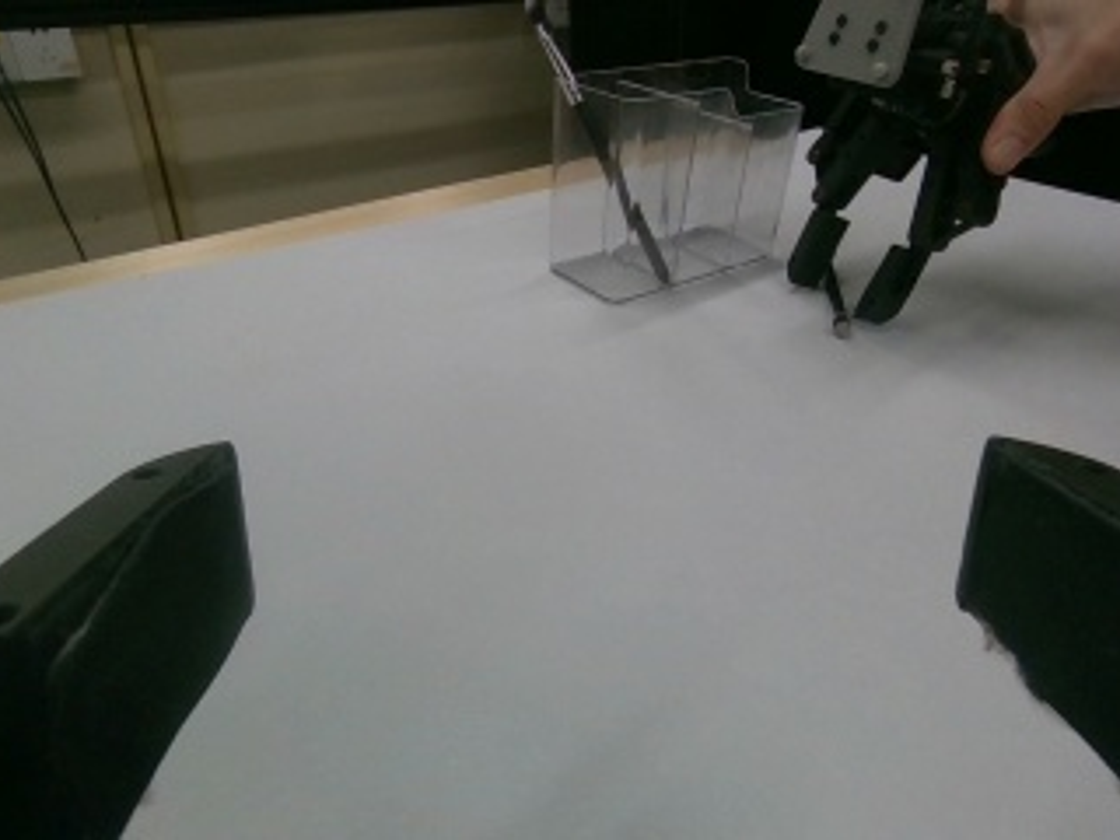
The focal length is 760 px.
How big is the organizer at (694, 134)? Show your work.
Physical size ≈ 12.2 cm
Opposite edges: (675, 64), (675, 285)
Size in pixels = 285 - 64 = 221 px
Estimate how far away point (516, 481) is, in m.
0.27
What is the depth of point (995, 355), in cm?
36.0
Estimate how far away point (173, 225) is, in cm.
142.5
